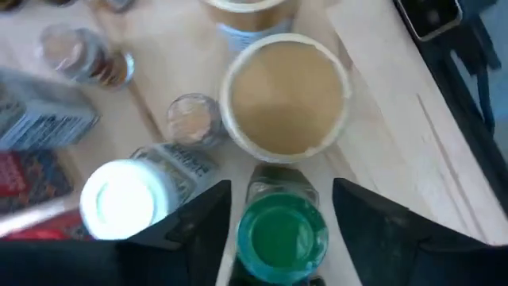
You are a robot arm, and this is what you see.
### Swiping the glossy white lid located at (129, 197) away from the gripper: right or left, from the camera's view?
Left

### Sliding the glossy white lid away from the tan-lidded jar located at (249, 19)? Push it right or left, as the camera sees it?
Left

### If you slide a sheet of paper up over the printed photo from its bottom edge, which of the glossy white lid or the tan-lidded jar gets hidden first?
The glossy white lid

